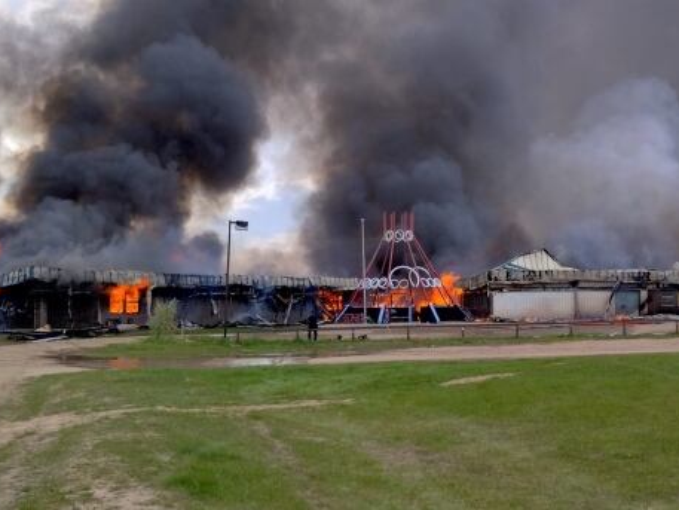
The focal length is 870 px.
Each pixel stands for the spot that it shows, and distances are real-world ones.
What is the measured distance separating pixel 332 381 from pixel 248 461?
44.3 feet

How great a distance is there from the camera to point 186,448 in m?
14.2

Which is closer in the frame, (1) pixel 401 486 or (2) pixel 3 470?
(1) pixel 401 486

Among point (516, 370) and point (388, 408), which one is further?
point (516, 370)

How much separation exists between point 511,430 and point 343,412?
16.8 feet

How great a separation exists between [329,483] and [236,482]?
1.24m

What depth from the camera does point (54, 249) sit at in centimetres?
7273

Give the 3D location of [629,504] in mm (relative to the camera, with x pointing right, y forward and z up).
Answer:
(3313, 9874, -2854)

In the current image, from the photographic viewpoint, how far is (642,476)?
11.1 meters

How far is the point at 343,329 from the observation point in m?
59.0

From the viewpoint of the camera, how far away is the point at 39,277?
66.3 metres

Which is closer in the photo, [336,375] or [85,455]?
[85,455]

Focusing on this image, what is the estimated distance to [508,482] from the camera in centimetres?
1137

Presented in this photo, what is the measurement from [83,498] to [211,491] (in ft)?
5.23

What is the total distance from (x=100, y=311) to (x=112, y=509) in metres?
65.7

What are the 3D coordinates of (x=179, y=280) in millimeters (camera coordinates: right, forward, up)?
(-14308, 77655, -2259)

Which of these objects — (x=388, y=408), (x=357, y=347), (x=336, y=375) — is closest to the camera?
(x=388, y=408)

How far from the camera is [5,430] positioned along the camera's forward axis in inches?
735

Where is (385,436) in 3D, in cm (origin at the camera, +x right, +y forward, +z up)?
(83, 1565, -327)

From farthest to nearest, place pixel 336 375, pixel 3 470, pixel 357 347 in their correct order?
1. pixel 357 347
2. pixel 336 375
3. pixel 3 470

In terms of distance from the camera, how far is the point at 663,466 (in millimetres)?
11555

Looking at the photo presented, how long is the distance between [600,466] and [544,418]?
3.89 meters

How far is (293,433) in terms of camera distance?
16.5 meters
